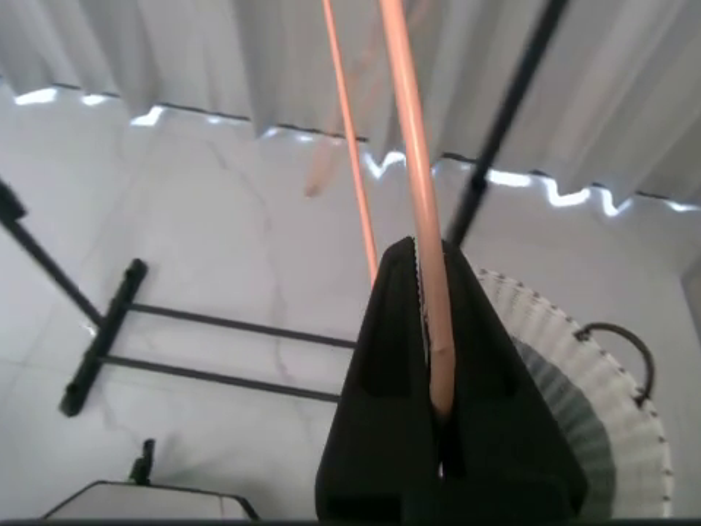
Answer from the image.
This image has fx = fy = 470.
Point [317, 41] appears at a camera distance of 1.26 m.
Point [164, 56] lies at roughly 1.42 m from the camera.
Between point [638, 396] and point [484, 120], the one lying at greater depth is point [484, 120].
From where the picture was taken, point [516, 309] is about 0.87 m away.
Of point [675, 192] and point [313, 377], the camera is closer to point [313, 377].
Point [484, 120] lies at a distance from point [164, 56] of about 0.96 m.
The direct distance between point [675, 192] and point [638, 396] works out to 1.06 m.
